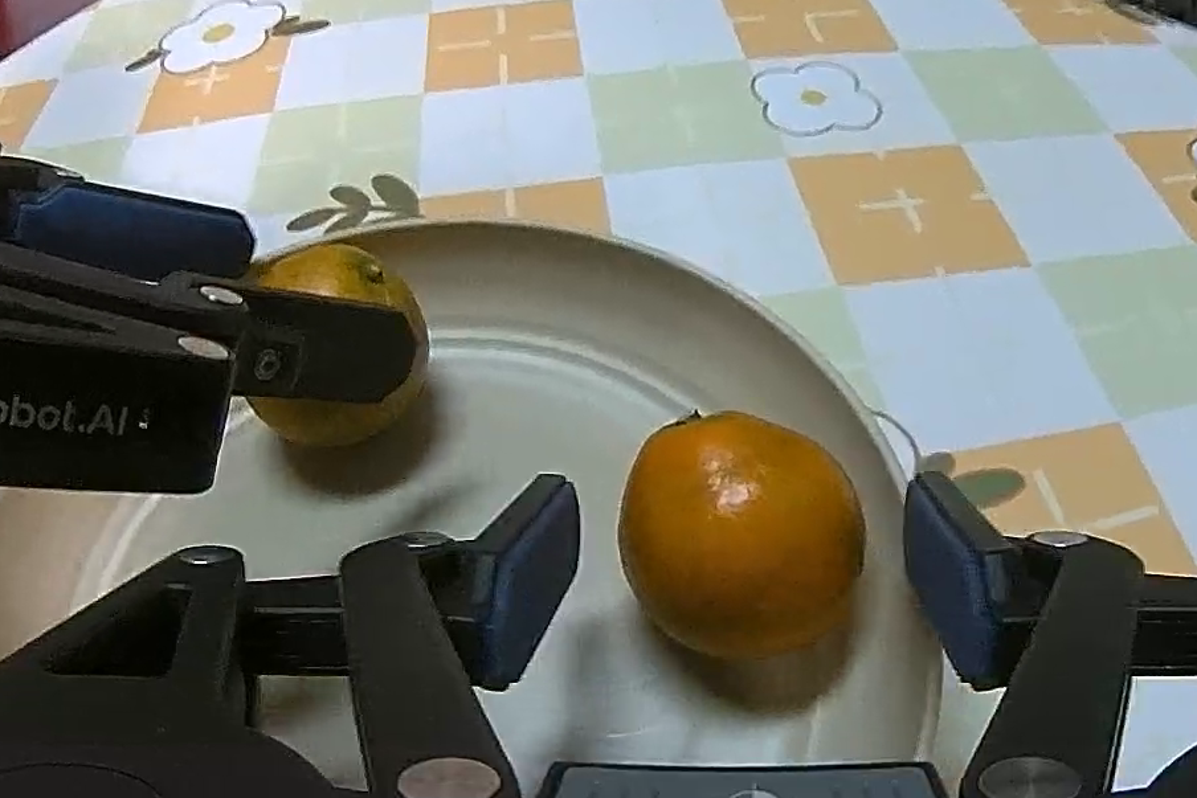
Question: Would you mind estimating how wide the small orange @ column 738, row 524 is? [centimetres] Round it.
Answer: 4

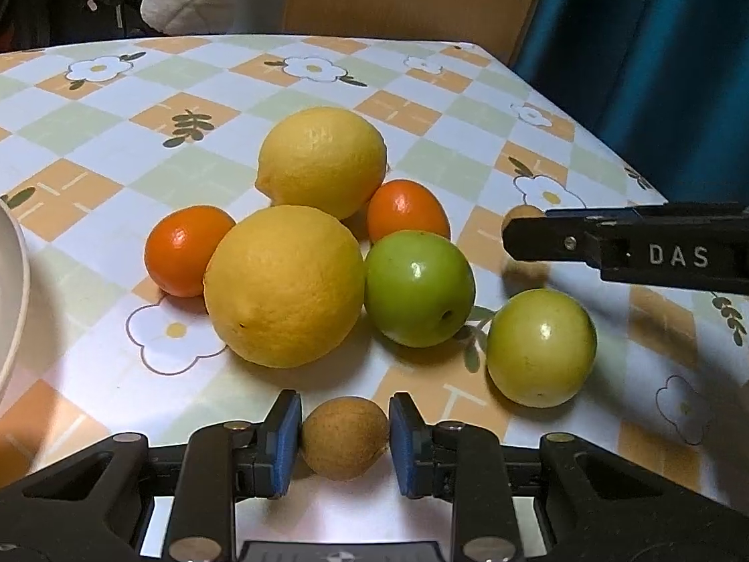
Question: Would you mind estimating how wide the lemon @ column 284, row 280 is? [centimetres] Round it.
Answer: 6

